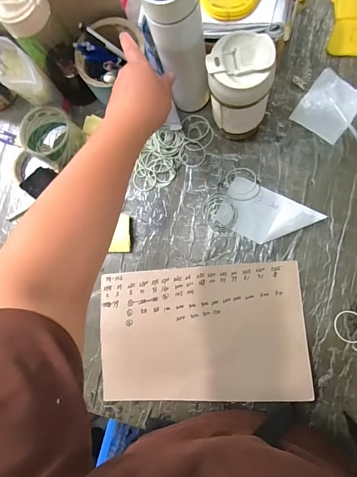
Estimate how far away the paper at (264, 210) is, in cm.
48.6
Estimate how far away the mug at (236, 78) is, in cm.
44.6
